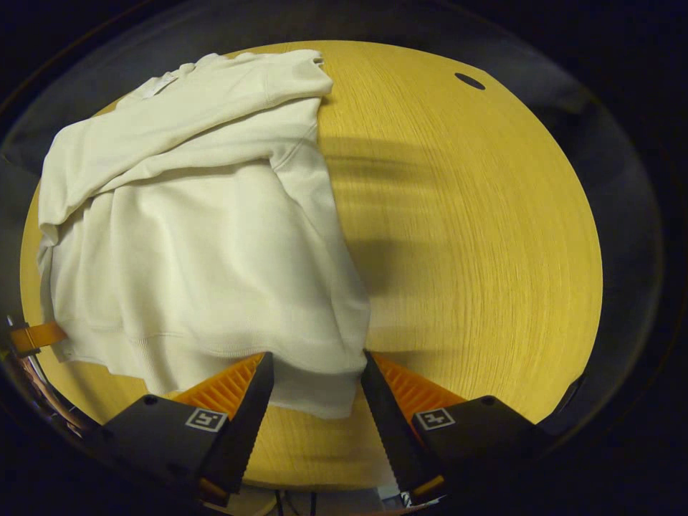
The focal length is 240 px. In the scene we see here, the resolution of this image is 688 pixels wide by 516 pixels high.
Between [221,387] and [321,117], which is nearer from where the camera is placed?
[221,387]

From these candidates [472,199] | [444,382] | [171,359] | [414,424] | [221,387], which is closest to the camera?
[414,424]

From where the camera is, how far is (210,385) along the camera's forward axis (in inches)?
3.26

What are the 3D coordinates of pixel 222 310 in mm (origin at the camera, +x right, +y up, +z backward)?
(-77, -38, -127)

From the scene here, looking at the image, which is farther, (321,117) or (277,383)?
(321,117)

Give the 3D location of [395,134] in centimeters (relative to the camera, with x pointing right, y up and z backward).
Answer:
(5.2, 13.0, -18.2)

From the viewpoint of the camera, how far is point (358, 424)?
13.5 centimetres

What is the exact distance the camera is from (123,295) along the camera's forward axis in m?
0.11

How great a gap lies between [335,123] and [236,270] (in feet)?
0.55

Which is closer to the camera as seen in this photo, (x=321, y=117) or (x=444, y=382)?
(x=444, y=382)

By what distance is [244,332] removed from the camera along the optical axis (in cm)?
12.8

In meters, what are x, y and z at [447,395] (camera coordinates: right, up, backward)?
(0.054, -0.076, -0.085)

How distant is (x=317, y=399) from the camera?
0.13 meters

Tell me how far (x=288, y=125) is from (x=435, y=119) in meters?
0.16

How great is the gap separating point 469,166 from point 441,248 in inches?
4.20

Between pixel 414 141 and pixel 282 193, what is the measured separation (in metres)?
0.14

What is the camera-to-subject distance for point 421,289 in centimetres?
15.7

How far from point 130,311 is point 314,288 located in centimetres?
14.3

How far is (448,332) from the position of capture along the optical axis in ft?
0.50

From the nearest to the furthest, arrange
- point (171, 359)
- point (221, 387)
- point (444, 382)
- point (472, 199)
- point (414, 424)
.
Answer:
point (414, 424), point (221, 387), point (171, 359), point (444, 382), point (472, 199)

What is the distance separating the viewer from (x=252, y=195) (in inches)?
5.59

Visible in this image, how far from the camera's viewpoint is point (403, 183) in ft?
0.56

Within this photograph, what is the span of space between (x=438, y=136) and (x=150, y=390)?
14.61 inches
